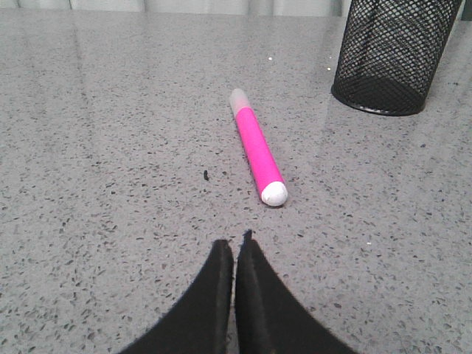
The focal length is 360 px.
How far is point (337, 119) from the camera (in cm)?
29.4
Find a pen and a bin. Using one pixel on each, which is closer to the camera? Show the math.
Pen: pixel (257, 147), depth ≈ 22.9 cm
Bin: pixel (390, 56), depth ≈ 28.4 cm
Comparison: 22.9 < 28.4
Closer to the camera: pen
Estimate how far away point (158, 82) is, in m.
0.337
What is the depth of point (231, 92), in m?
0.329
